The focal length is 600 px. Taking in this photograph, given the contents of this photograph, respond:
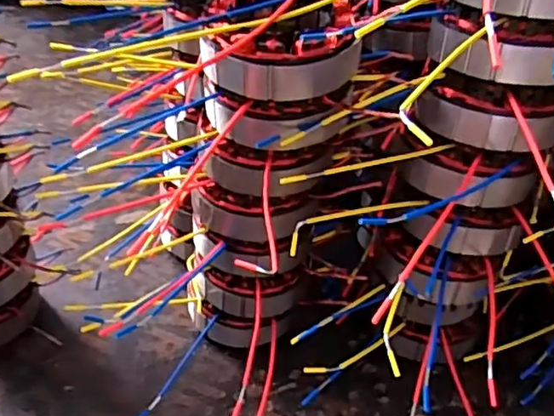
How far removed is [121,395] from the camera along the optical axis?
0.434 metres

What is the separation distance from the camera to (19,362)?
1.472 feet

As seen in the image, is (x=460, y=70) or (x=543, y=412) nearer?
(x=460, y=70)

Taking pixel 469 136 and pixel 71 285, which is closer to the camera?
pixel 469 136

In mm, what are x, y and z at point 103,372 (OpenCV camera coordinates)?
(-130, 123, 449)

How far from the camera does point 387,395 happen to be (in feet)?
1.475

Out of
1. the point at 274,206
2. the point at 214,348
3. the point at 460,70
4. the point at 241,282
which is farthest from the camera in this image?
the point at 214,348

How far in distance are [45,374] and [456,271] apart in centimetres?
30.3

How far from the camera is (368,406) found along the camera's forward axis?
0.440m

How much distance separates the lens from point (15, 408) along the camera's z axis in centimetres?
41.6

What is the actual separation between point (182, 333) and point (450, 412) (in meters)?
0.210

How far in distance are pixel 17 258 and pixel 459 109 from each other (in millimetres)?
314

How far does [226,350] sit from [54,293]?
15.3 cm

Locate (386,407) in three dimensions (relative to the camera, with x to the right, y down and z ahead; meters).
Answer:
(0.079, 0.144, 0.440)

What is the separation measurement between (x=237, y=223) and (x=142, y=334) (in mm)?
137

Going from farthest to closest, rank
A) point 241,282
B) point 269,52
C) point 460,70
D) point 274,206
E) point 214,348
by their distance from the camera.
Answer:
point 214,348 → point 241,282 → point 274,206 → point 460,70 → point 269,52

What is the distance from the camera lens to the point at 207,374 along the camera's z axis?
45.0cm

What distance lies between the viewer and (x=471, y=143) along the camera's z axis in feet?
1.142

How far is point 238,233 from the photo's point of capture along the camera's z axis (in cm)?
40.7

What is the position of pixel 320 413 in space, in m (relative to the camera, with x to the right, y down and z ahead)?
(0.031, 0.147, 0.434)

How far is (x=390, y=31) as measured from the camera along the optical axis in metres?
0.441

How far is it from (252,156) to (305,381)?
0.621ft
